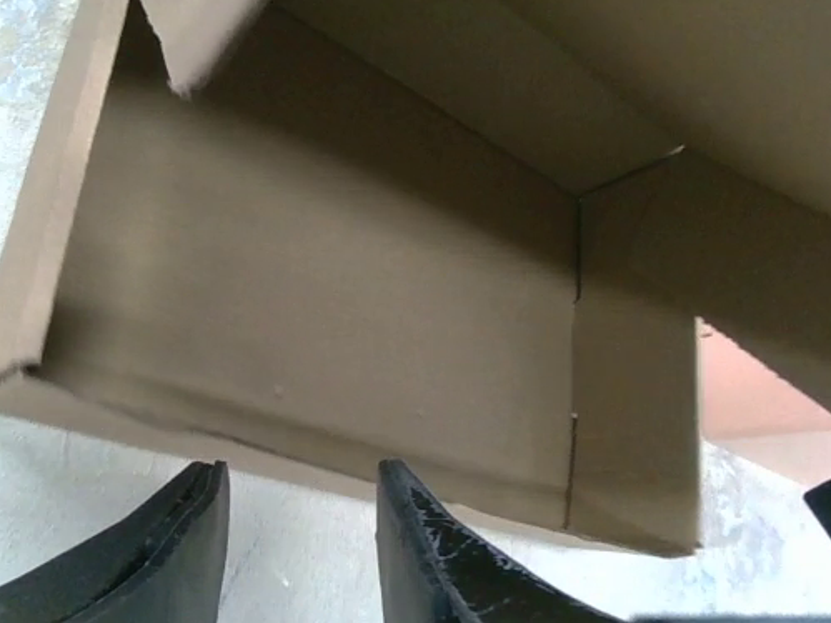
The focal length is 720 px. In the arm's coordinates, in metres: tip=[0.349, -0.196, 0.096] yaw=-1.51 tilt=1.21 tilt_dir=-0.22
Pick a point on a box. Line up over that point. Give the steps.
Box: at (372, 250)
Where the gripper would land: (146, 505)
Offset right in the picture ≈ 0.080 m
Offset up in the picture ≈ 0.101 m
Picture right, in the arm's axes = (cos(yaw), sin(yaw)) = (cos(-1.51), sin(-1.51)) = (0.061, -0.998)
Picture up, in the arm's axes = (-sin(yaw), cos(yaw)) = (0.998, 0.061)
Move = offset right * picture right + offset up * picture up = 0.080 * (0.061, -0.998) + 0.101 * (0.998, 0.061) = (0.106, -0.074) m
New position = tip + move = (0.349, -0.196) + (0.106, -0.074) = (0.455, -0.270) m
Length of the move = sqrt(0.106^2 + (-0.074)^2) = 0.129 m
Lined up to begin with (within 0.02 m)? 0.129 >= 0.02, so no
